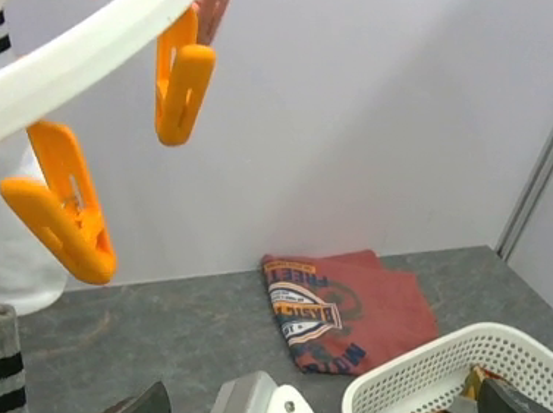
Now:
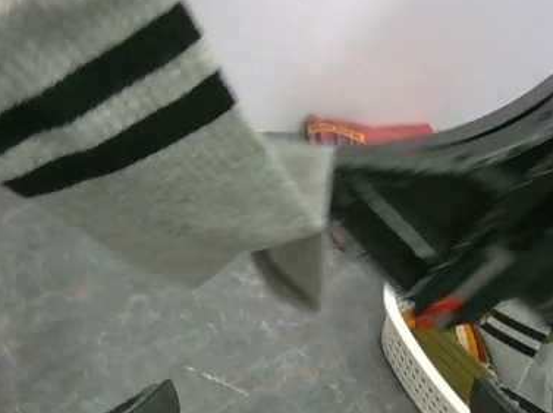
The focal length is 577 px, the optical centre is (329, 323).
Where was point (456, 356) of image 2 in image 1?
out of view
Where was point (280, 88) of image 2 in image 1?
[238, 237]
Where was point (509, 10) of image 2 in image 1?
[425, 154]
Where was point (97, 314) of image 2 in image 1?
out of view
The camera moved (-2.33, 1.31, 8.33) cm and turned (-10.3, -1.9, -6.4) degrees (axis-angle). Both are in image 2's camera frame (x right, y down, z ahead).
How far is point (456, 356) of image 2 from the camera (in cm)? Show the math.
Match in image 1: out of view, so can't triangulate
Depth ≈ 61.5 cm
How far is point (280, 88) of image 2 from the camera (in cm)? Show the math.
Match in image 1: (238, 237)
Lens distortion: small
With the camera's turn undone = (238, 237) rotated by (10.3, 1.9, 6.4) degrees = (270, 119)
Disparity in y = 119 - 88 = 31 px
Pixels from centre = 119 - 323 = -204 px
Depth = (focal length · move down - pixels from centre · move ahead) / disparity = (577 · 1.31 - (-204) · 8.33) / 31 = (755.87 - (-1699.32)) / 31 = 2455.19 / 31 = 79.2 cm
